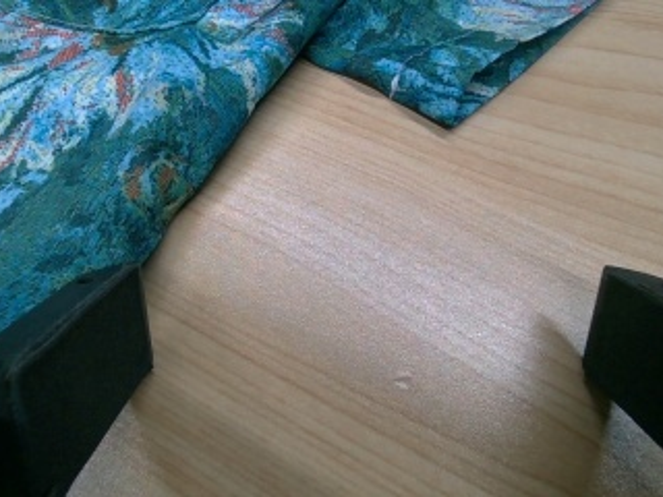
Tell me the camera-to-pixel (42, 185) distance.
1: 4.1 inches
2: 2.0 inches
1: 4.1 inches
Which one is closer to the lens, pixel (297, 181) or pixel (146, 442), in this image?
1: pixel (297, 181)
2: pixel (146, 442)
2: pixel (146, 442)
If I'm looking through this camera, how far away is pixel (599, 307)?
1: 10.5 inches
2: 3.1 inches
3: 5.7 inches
2: 3.1 inches
